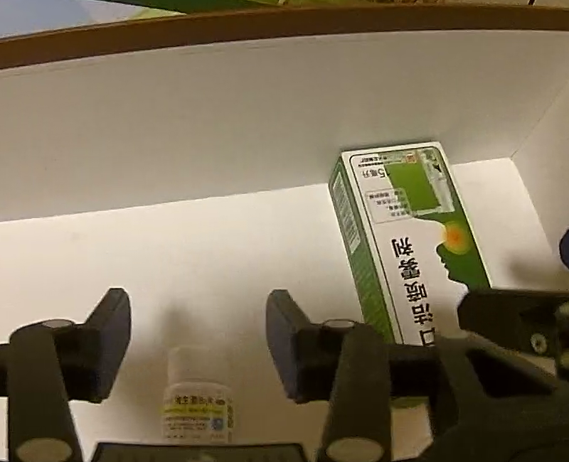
Estimate how far from the lens the spot at column 102, row 85 is. Reply in plain English.

The spot at column 102, row 85 appears at a camera distance of 18 centimeters.

What's the depth of the spot at column 490, row 81 in this frame? Reply in plain English.

The depth of the spot at column 490, row 81 is 23 centimeters.

Is it the case that the spot at column 264, row 57 lies farther from the camera than the spot at column 193, row 329? Reply YES or NO.

NO.

